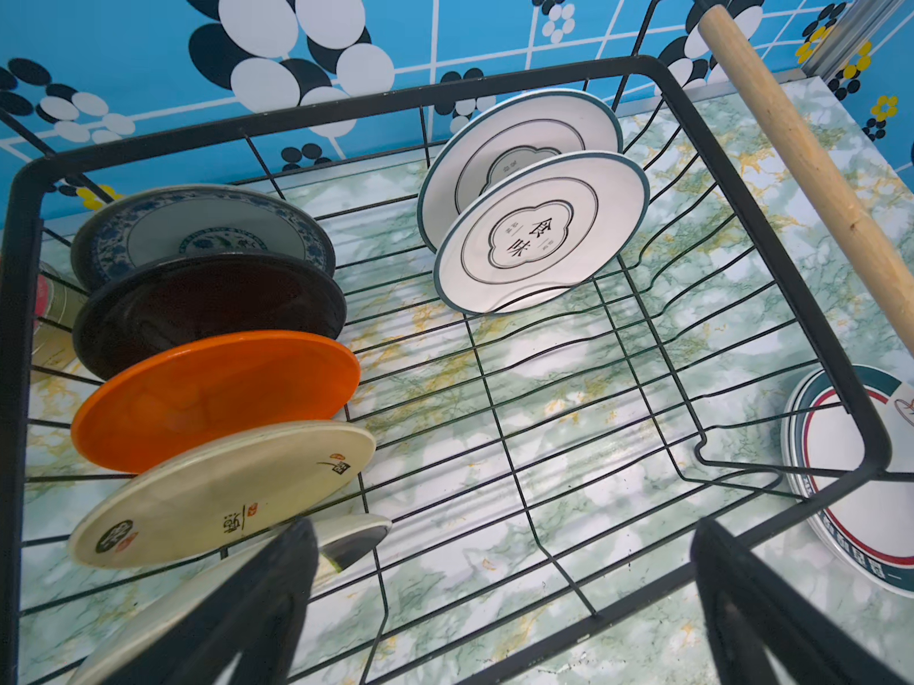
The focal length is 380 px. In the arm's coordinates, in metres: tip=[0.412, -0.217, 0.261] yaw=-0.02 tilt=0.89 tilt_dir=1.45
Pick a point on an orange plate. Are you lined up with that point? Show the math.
Orange plate: at (221, 386)
Going straight down, the gripper lands at: (464, 513)
Gap right in the image ≈ -0.160 m
Gap up in the image ≈ 0.073 m
Image right, in the arm's axes = (cos(yaw), sin(yaw)) = (cos(-0.02), sin(-0.02)) = (1.000, -0.020)
Image up, in the arm's axes = (-sin(yaw), cos(yaw)) = (0.020, 1.000)
Move = gap right × image right + gap up × image up = -0.160 × (1.000, -0.020) + 0.073 × (0.020, 1.000) = (-0.159, 0.076) m
New position = tip + move = (0.412, -0.217) + (-0.159, 0.076) = (0.253, -0.141) m
Distance to move = √((-0.159)² + 0.076²) = 0.176 m
Lined up (within 0.02 m)? 0.176 ≥ 0.02, so no
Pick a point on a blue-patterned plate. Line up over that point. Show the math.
Blue-patterned plate: at (183, 220)
Going straight down, the gripper lands at: (464, 513)
Gap right in the image ≈ -0.192 m
Gap up in the image ≈ 0.168 m
Image right, in the arm's axes = (cos(yaw), sin(yaw)) = (cos(-0.02), sin(-0.02)) = (1.000, -0.020)
Image up, in the arm's axes = (-sin(yaw), cos(yaw)) = (0.020, 1.000)
Move = gap right × image right + gap up × image up = -0.192 × (1.000, -0.020) + 0.168 × (0.020, 1.000) = (-0.189, 0.172) m
New position = tip + move = (0.412, -0.217) + (-0.189, 0.172) = (0.223, -0.045) m
Distance to move = √((-0.189)² + 0.172²) = 0.256 m
Lined up before moving (within 0.02 m)? 0.256 ≥ 0.02, so no
